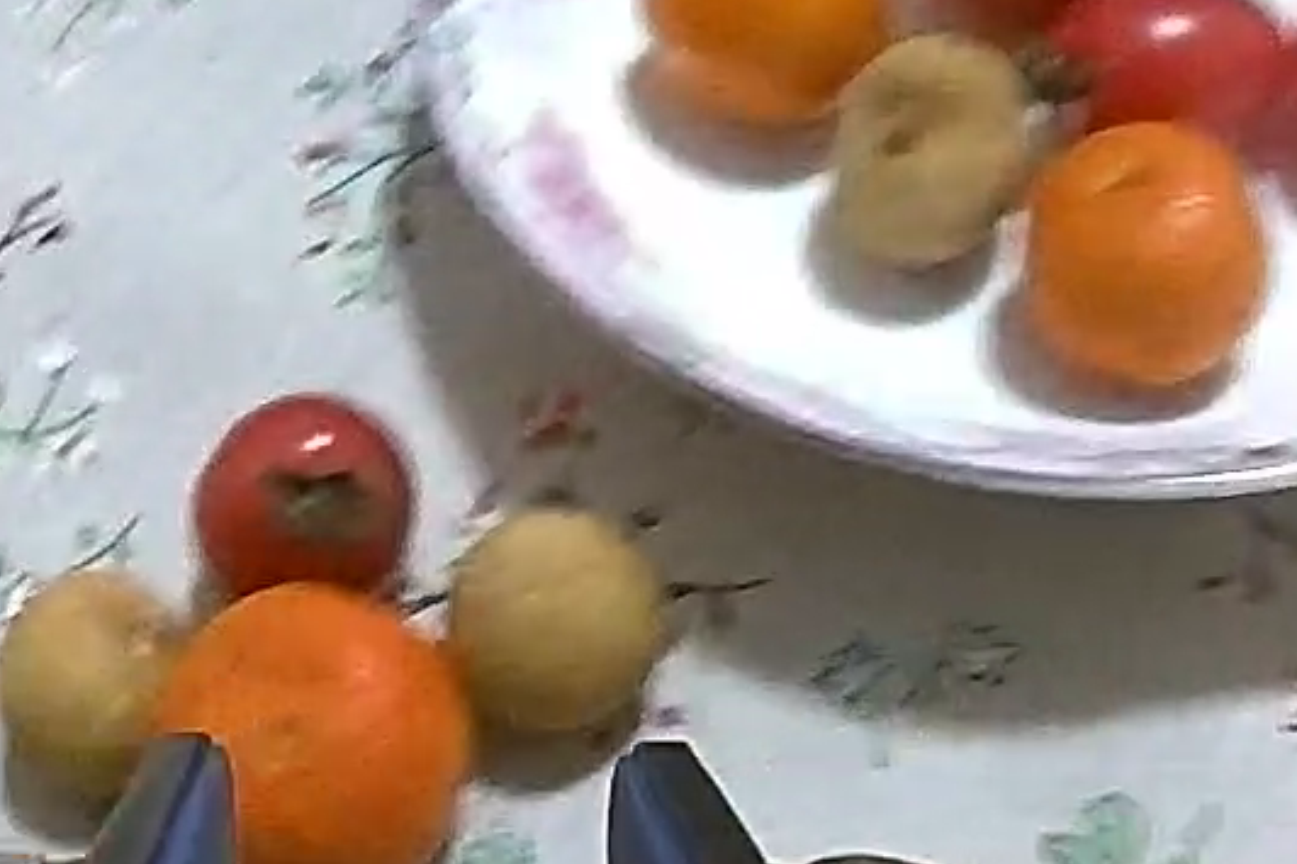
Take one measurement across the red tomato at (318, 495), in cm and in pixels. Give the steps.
Real size ≈ 2.6 cm
Edge pixels: (190, 500), (413, 492)
Size in pixels = √((413 - 190)² + (500 - 492)²) = 223 px
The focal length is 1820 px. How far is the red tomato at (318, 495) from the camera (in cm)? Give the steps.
Depth = focal length × real size / size in pixels = 1820 × 2.6 / 223 = 21.2 cm
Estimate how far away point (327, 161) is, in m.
0.27
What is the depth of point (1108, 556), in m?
0.21
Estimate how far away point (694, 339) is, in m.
0.20
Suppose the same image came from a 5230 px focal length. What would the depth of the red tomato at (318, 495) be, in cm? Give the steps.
Depth = focal length × real size / size in pixels = 5230 × 2.6 / 223 = 61.0 cm
